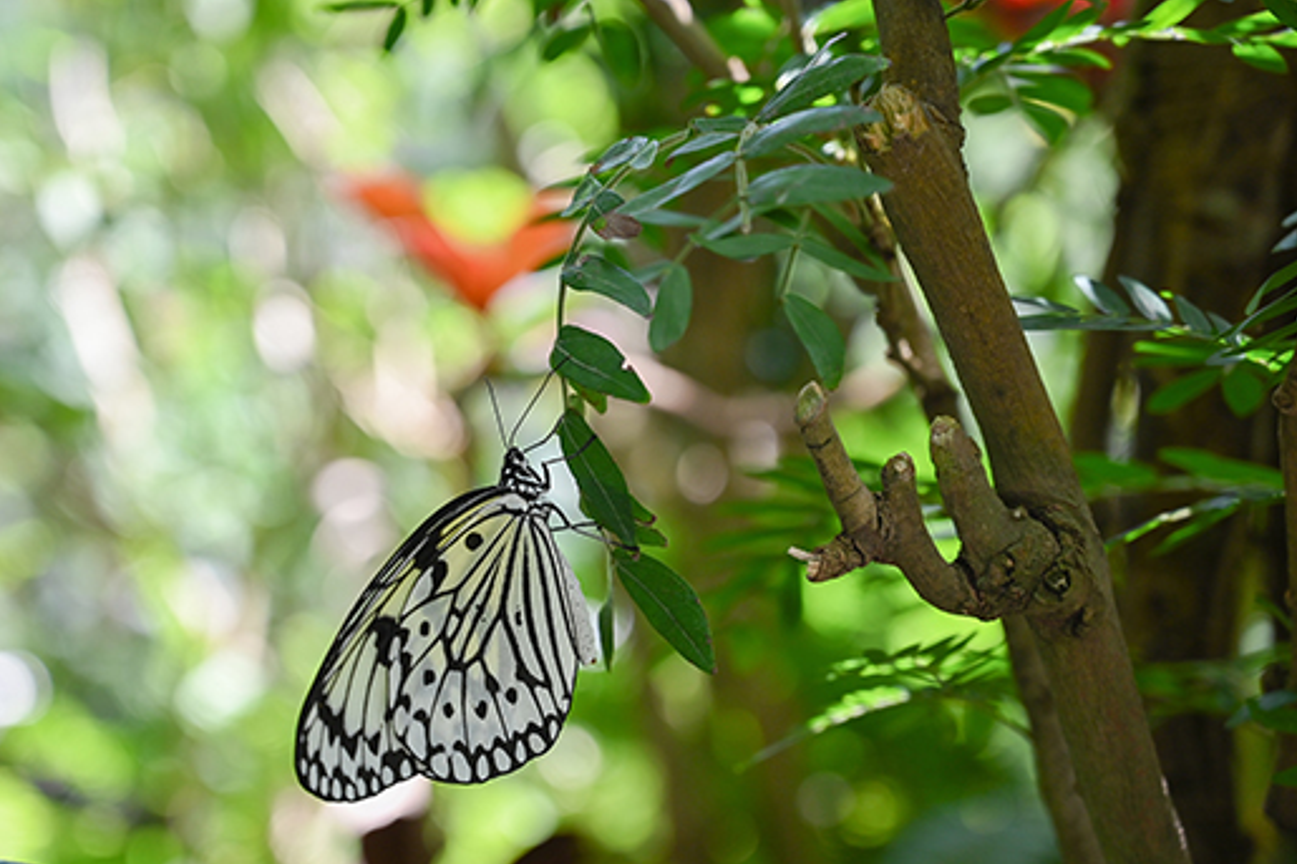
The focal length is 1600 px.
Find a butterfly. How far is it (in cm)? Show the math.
Pixel: (452, 651)
Opposite edges: (338, 799), (557, 512)
Span in pixels = √((557 - 338)² + (799 - 512)²) = 361 px
Physical span ≈ 6.5 cm
Distance from the camera = focal length × physical span / span in pixels = 1600 × 6.5 / 361 = 28.8 cm
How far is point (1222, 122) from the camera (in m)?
0.274
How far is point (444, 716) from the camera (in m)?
0.282
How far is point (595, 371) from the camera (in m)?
0.203
